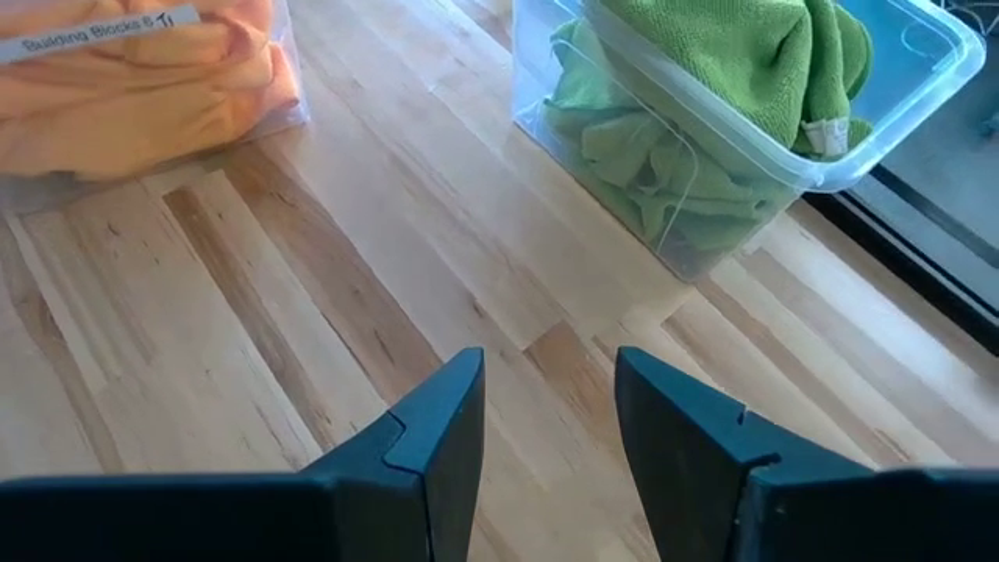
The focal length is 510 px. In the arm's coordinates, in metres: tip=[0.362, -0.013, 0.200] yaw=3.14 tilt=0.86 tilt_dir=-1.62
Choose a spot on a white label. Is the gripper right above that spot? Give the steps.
White label: at (25, 47)
Spot straight below the gripper: (507, 487)
Error right in the image ≈ -0.261 m
Error up in the image ≈ 0.199 m
Image right, in the arm's axes = (cos(yaw), sin(yaw)) = (cos(3.14), sin(3.14)) = (-1.000, 0.002)
Image up, in the arm's axes = (-sin(yaw), cos(yaw)) = (-0.002, -1.000)
Move = error right × image right + error up × image up = -0.261 × (-1.000, 0.002) + 0.199 × (-0.002, -1.000) = (0.261, -0.200) m
Target = tip + move = (0.362, -0.013) + (0.261, -0.200) = (0.623, -0.213) m
Length of the move = √(0.261² + (-0.200)²) = 0.329 m
Lined up (within 0.02 m)? 0.329 ≥ 0.02, so no
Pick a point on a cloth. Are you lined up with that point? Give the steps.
Cloth: at (119, 103)
Spot straight below the gripper: (507, 487)
Error right in the image ≈ -0.256 m
Error up in the image ≈ 0.220 m
Image right, in the arm's axes = (cos(yaw), sin(yaw)) = (cos(3.14), sin(3.14)) = (-1.000, 0.002)
Image up, in the arm's axes = (-sin(yaw), cos(yaw)) = (-0.002, -1.000)
Move = error right × image right + error up × image up = -0.256 × (-1.000, 0.002) + 0.220 × (-0.002, -1.000) = (0.256, -0.221) m
Target = tip + move = (0.362, -0.013) + (0.256, -0.221) = (0.618, -0.234) m
Length of the move = √(0.256² + (-0.221)²) = 0.338 m
Lined up (within 0.02 m)? 0.338 ≥ 0.02, so no
